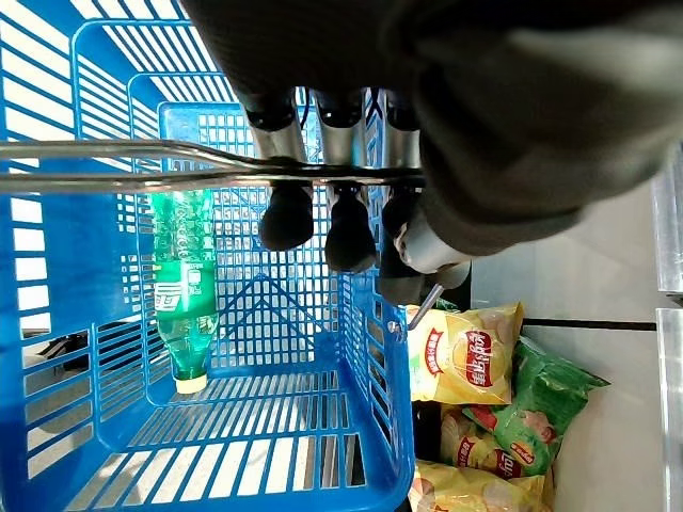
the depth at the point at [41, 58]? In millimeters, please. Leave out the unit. 229
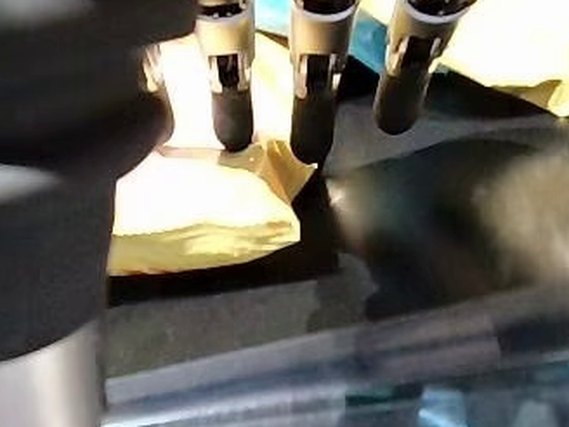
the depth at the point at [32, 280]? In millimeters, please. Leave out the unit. 58
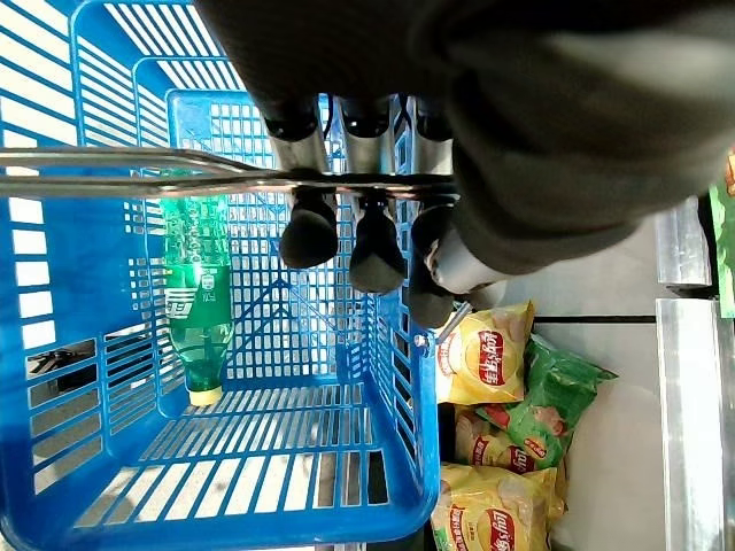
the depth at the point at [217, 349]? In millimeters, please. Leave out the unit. 346
